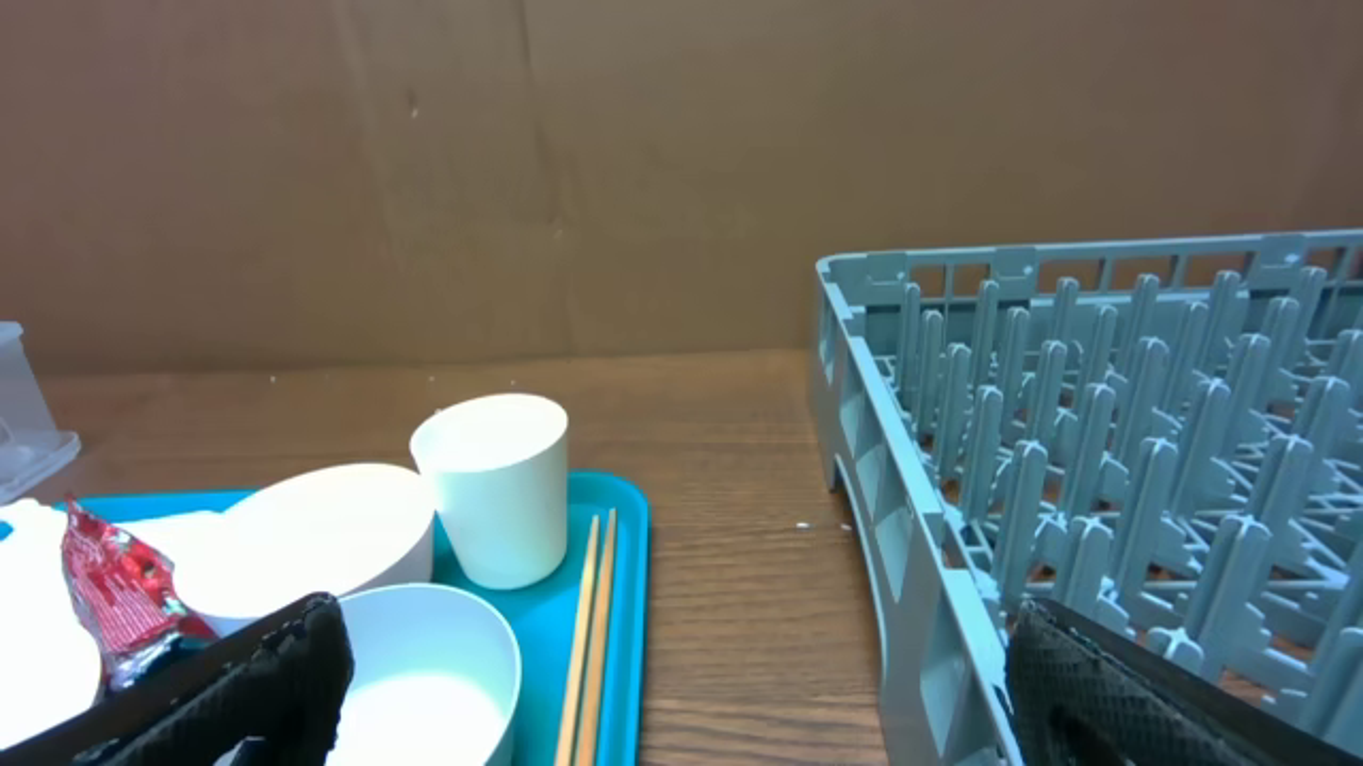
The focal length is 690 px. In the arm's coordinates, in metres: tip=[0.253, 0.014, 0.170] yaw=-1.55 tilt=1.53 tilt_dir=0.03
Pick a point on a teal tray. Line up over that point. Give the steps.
Teal tray: at (537, 607)
Where the gripper would land: below the image
Gap right in the image ~ -0.085 m
Gap up in the image ~ 0.194 m
Image right, in the arm's axes = (cos(yaw), sin(yaw)) = (cos(-1.55), sin(-1.55)) = (0.021, -1.000)
Image up, in the arm's axes = (-sin(yaw), cos(yaw)) = (1.000, 0.021)
Move = gap right * image right + gap up * image up = -0.085 * (0.021, -1.000) + 0.194 * (1.000, 0.021) = (0.192, 0.089) m
Goal = tip + move = (0.253, 0.014) + (0.192, 0.089) = (0.445, 0.103) m
Distance to move = sqrt(0.192**2 + 0.089**2) = 0.212 m
Lined up before the move (within 0.02 m)? 0.212 >= 0.02, so no
